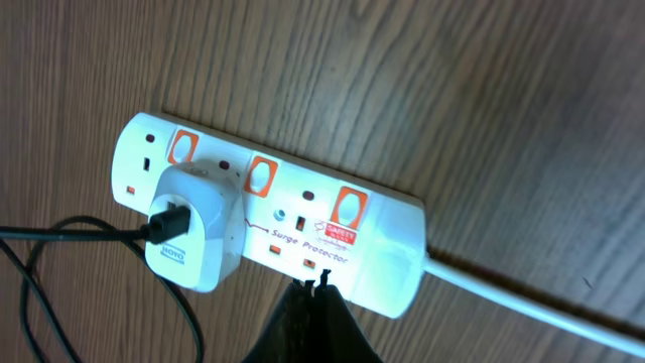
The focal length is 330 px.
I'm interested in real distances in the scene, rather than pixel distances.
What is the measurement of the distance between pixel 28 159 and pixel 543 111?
1.215ft

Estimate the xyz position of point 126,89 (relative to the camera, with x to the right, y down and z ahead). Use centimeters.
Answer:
(-13.5, -6.3, 22.7)

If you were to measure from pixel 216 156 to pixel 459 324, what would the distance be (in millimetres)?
177

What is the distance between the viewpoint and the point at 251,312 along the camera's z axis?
23.8 centimetres

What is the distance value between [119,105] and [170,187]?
11.1cm

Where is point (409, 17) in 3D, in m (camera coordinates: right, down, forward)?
(0.046, -0.084, 0.168)

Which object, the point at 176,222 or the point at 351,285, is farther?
the point at 351,285

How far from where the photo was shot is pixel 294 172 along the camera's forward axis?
18.2 cm

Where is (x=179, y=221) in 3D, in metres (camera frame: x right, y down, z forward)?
(-0.067, 0.020, 0.156)

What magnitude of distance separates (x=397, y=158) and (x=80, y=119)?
235mm

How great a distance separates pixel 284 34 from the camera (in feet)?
0.615

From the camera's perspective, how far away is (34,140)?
0.863ft

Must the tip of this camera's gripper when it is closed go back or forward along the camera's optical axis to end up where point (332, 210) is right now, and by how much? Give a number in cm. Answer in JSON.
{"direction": "forward", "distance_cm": 8.2}

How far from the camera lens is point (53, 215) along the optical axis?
276 mm

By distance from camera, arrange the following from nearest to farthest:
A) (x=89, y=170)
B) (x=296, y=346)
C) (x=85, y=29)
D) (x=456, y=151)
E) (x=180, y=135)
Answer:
(x=296, y=346) < (x=456, y=151) < (x=180, y=135) < (x=85, y=29) < (x=89, y=170)

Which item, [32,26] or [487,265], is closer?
[487,265]

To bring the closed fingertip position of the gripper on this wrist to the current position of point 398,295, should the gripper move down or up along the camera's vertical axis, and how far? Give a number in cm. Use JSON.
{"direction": "down", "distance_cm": 2.8}

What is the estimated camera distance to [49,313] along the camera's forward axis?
0.305m

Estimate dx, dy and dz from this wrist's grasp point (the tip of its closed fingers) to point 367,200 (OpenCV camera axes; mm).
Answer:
(25, -24, 78)

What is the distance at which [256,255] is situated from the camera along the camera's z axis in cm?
19.6

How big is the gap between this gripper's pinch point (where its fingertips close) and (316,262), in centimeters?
9.3

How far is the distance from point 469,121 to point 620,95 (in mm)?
65

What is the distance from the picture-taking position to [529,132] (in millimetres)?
164

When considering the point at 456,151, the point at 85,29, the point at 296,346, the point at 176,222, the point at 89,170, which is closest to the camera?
the point at 296,346

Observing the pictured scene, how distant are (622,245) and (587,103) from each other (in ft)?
0.244

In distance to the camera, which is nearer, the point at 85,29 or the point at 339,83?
the point at 339,83

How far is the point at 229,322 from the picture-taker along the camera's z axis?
0.247 m
